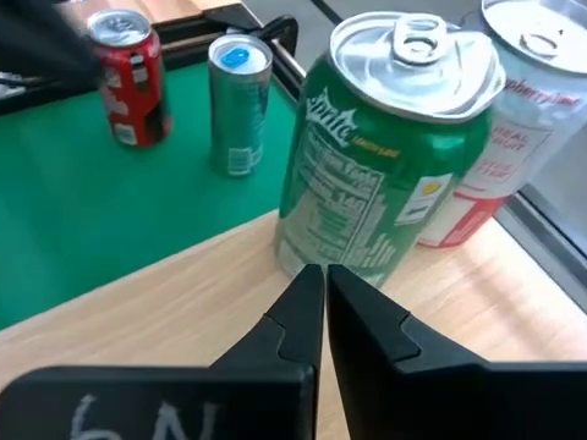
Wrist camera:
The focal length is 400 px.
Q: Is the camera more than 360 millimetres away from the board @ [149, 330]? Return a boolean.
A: false
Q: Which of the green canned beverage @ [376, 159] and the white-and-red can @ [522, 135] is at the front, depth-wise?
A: the green canned beverage
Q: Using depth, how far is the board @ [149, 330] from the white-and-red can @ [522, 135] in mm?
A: around 184 millimetres
